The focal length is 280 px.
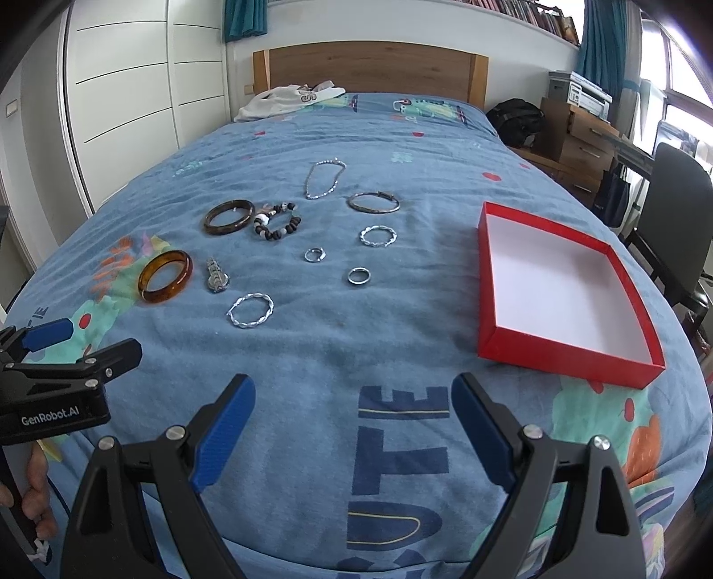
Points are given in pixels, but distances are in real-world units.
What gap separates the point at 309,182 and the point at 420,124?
789 millimetres

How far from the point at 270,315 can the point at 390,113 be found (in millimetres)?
1260

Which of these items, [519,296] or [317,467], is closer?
[317,467]

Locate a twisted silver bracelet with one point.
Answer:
(251, 310)

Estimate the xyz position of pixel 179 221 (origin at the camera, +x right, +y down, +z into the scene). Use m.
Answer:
(-0.258, -0.117, 0.338)

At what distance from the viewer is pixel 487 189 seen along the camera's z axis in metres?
0.418

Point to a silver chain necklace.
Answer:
(324, 178)

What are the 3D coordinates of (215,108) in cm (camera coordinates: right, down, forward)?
(-96.4, -135.4, 140.2)

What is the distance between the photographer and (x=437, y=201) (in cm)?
36.3

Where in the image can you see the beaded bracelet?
[277, 222]

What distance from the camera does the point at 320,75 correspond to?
1.330 m

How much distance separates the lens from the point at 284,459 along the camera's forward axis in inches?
5.68

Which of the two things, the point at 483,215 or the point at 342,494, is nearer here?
the point at 342,494

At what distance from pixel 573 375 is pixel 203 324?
12.53 inches

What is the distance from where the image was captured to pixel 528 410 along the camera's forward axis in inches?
6.13

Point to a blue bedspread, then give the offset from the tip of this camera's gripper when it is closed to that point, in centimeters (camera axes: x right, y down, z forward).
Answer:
[401, 312], offset (3.8, -2.6, 8.8)

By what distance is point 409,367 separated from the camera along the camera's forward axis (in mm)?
186

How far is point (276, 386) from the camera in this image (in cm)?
17.6

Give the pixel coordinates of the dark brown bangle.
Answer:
(230, 216)

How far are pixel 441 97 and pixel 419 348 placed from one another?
1.625 m

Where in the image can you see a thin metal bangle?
(373, 201)

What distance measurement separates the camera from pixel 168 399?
0.161 m

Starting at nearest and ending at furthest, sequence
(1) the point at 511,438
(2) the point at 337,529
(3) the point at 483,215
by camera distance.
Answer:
(1) the point at 511,438
(2) the point at 337,529
(3) the point at 483,215
